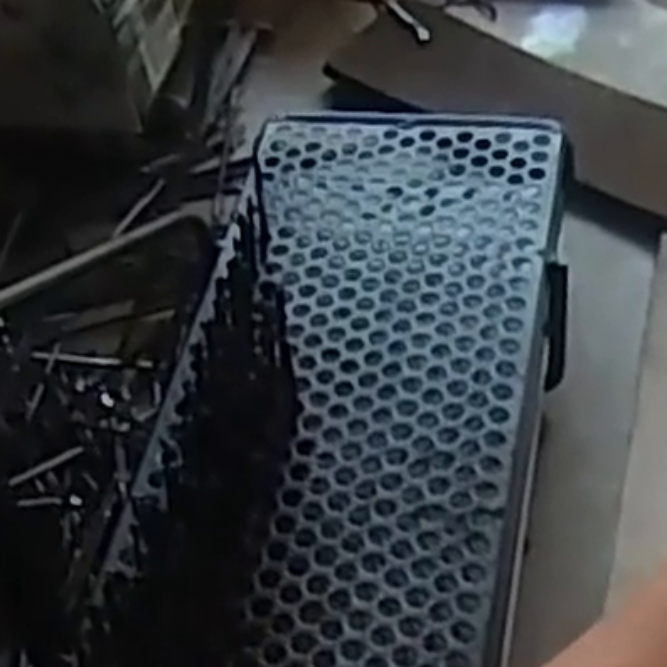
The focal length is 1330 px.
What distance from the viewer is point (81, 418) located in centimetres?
62.1

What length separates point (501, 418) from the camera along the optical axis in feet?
1.69

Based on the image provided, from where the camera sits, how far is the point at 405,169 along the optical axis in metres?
0.62

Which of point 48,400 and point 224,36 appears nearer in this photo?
point 48,400

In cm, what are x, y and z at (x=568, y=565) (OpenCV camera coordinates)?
(9.8, 9.8, 57.3)

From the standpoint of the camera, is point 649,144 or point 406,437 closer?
point 406,437

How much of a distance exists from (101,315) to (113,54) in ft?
0.52

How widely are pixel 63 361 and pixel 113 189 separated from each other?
0.14 metres

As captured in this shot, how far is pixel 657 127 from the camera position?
73.3cm

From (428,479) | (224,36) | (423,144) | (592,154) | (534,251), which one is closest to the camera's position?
(428,479)

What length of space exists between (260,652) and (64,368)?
0.776 ft

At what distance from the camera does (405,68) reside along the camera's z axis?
778mm

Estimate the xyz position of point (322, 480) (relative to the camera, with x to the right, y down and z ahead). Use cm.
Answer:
(-0.4, 5.6, 50.5)

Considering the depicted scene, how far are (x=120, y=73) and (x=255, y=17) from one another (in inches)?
4.90

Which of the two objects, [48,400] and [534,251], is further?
[48,400]

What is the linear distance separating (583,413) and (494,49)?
0.27 meters

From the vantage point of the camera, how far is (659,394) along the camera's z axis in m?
1.25

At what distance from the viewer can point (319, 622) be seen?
0.47 m

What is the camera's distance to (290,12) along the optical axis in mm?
847

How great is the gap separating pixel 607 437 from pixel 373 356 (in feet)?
0.43

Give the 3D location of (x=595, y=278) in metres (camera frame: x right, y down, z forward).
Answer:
(0.131, -0.028, 0.682)

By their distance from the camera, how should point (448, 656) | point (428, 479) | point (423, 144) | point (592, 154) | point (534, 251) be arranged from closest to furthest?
point (448, 656)
point (428, 479)
point (534, 251)
point (423, 144)
point (592, 154)

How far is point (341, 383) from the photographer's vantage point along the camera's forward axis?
1.765ft
